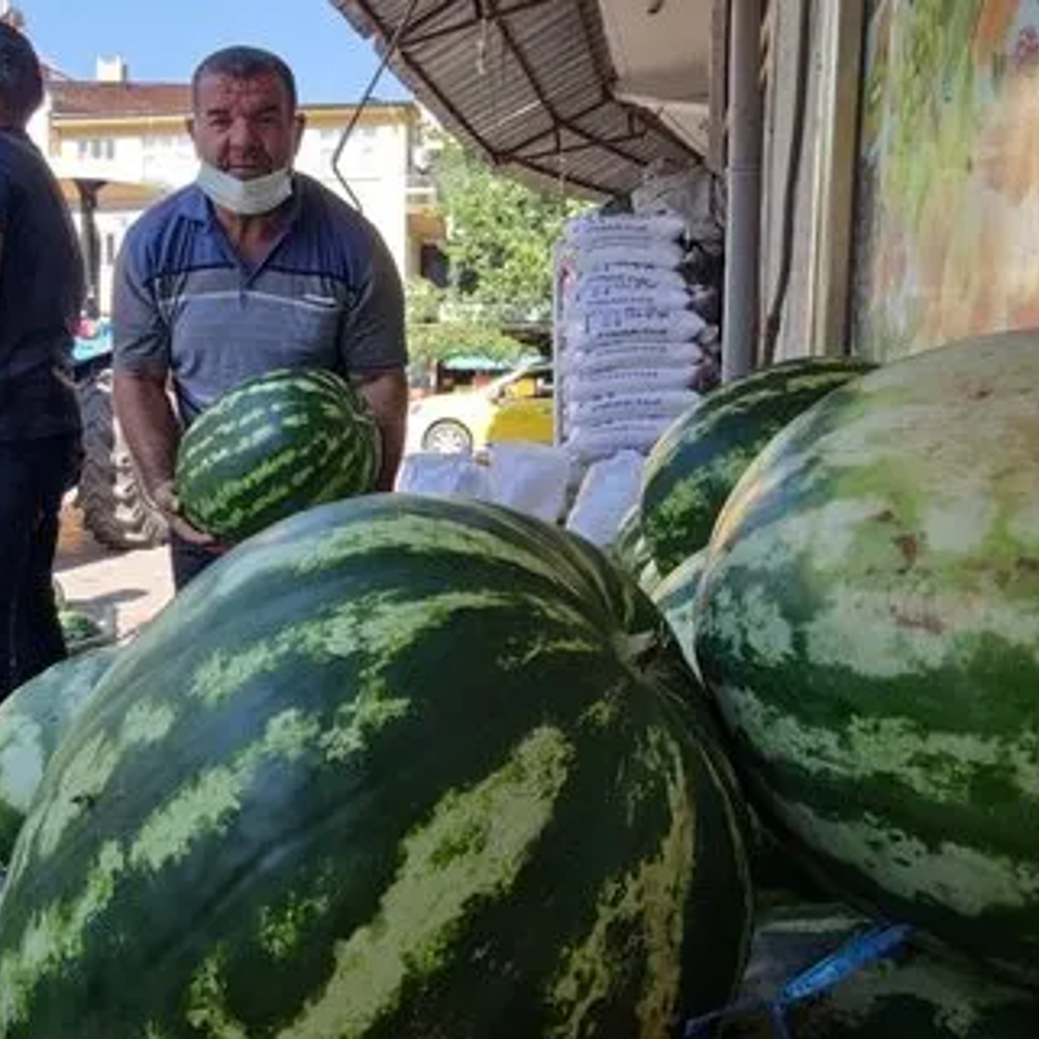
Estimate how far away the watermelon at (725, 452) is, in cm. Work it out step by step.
Opposite edges: (845, 357), (636, 575)
Real size ~ 30.2 cm
Size in pixels = sqrt((845 - 636)**2 + (575 - 357)**2) = 302 px
Focal length ~ 1500 px
Depth = focal length * real size / size in pixels = 1500 * 30.2 / 302 = 150.0 cm
